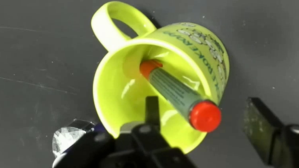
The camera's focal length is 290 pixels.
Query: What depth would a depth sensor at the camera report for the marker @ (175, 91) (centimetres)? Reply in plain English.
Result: The depth is 18.8 centimetres.
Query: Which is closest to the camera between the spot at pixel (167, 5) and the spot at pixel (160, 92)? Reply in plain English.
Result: It's the spot at pixel (160, 92).
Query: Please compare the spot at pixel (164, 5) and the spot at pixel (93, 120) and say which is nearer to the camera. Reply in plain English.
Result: Looks like the spot at pixel (164, 5).
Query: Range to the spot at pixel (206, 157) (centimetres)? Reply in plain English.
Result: It's about 30.0 centimetres away.
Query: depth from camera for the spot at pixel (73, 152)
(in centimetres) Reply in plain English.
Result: It's roughly 10.7 centimetres from the lens.
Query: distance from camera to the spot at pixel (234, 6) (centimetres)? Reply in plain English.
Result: I'd say 24.4 centimetres.
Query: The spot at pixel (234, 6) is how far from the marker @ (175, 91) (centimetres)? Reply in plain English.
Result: It comes to 10.5 centimetres.
